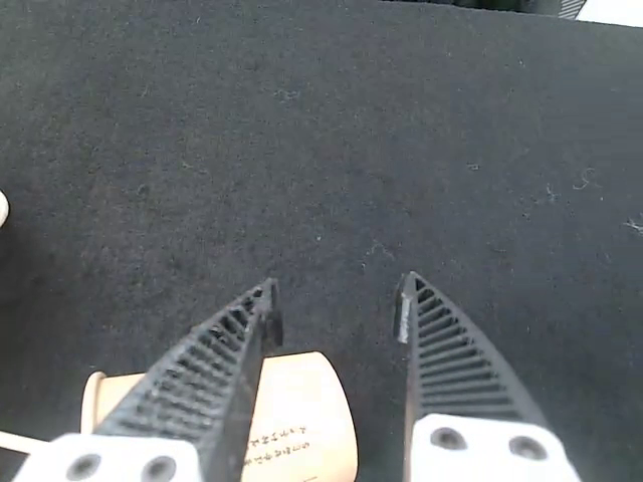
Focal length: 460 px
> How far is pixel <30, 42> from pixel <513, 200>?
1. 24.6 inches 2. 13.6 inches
2.
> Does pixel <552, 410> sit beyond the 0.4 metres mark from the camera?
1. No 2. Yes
1.
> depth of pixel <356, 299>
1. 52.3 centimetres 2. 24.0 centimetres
2.
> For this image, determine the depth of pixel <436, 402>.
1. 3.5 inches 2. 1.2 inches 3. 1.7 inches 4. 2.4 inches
1.
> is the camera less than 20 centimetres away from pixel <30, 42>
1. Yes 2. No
2.
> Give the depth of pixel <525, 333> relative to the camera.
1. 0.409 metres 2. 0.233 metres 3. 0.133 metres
2.
